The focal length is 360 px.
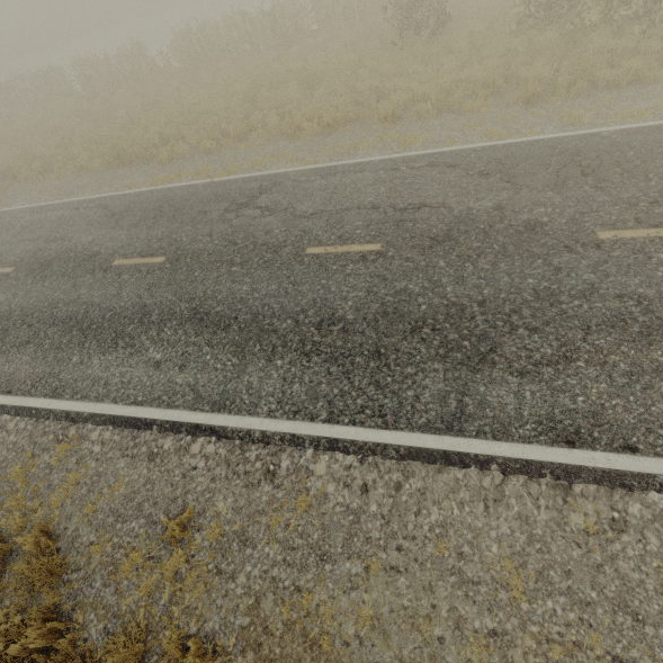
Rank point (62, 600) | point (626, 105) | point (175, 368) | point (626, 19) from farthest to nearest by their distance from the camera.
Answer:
point (626, 19)
point (626, 105)
point (175, 368)
point (62, 600)

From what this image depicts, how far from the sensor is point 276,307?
6466 mm

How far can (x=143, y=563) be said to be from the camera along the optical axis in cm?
454

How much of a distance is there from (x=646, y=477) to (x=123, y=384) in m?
7.42

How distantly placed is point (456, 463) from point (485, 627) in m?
1.55

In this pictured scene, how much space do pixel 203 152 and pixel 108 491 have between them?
11.2 metres

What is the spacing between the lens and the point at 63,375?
680 centimetres

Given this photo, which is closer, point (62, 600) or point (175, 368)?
point (62, 600)

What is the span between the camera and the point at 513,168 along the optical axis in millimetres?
7434

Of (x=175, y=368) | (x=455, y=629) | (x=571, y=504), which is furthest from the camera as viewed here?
(x=175, y=368)

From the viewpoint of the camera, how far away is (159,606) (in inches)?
165

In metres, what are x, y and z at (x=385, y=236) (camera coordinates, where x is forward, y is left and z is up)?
(6.95, -1.04, 1.82)

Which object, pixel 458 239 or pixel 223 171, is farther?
pixel 223 171

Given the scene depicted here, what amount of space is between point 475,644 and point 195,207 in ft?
33.3

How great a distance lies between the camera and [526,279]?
5.52 m

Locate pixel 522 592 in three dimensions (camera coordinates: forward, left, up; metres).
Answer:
(3.51, -1.89, -2.58)

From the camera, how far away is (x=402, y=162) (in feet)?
28.5

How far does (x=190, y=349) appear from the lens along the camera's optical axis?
20.9 ft

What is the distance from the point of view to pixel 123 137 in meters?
15.4

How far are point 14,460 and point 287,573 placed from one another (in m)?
5.24

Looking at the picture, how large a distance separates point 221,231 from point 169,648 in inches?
294

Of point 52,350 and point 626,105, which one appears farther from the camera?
point 626,105

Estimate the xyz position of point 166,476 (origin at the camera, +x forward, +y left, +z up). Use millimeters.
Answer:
(5211, 2394, -2104)
